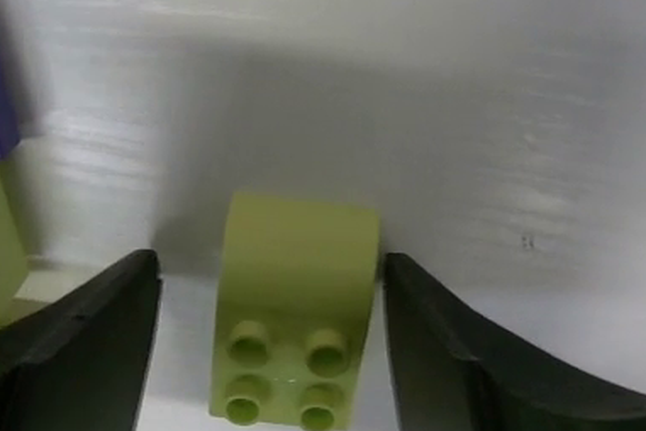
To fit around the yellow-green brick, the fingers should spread 30 mm.
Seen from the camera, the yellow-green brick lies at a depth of 131 mm.
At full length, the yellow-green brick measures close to 50 mm.
